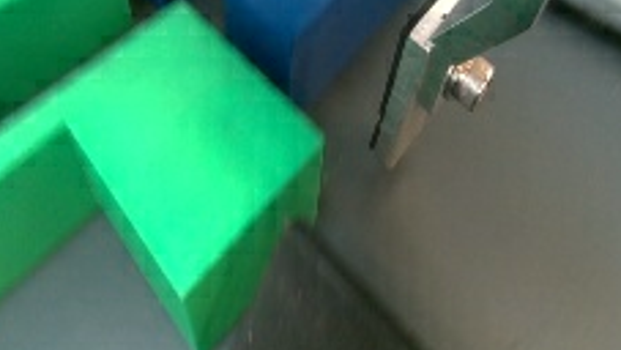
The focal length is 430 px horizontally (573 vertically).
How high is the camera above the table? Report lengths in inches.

4.5

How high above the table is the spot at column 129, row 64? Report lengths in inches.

1.2

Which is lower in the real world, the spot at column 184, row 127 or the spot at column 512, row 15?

spot at column 184, row 127

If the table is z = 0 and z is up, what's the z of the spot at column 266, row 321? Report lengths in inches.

1.0

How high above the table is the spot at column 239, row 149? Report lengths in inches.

1.2

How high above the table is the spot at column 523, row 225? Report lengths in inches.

0.0

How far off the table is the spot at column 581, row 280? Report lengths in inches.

0.0

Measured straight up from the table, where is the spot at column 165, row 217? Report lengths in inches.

1.2

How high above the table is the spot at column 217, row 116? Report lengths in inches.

1.2

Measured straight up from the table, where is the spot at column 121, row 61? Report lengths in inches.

1.2

